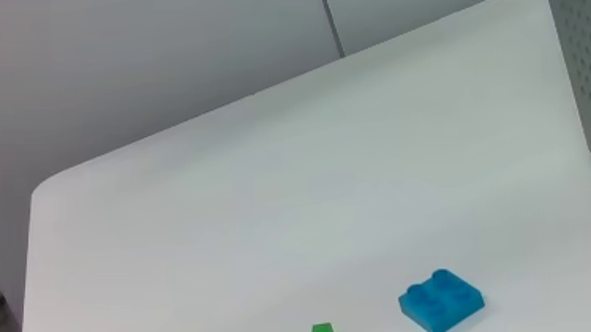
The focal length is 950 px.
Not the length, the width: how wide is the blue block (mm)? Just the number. 33
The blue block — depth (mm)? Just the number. 487
